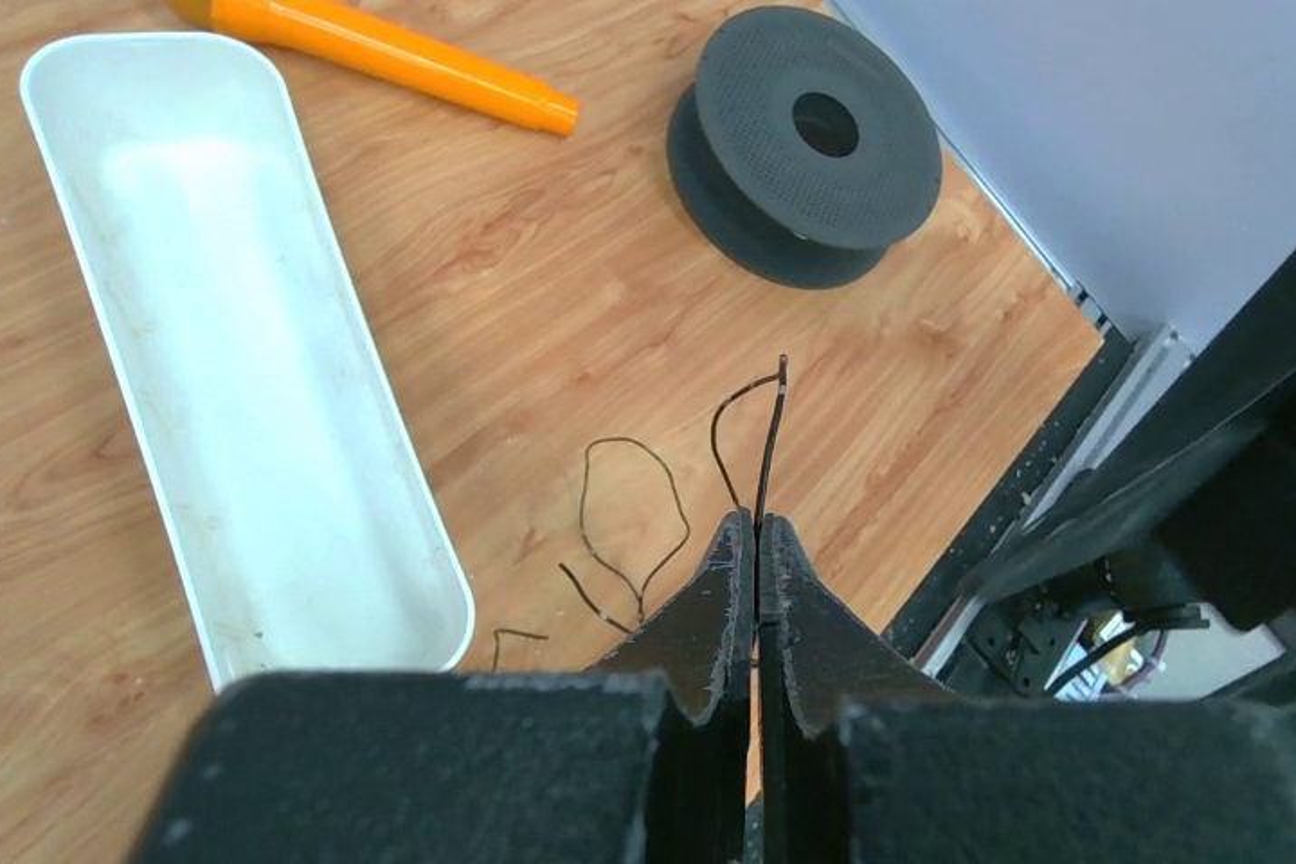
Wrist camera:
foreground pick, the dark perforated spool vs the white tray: The white tray
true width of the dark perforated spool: 0.182 m
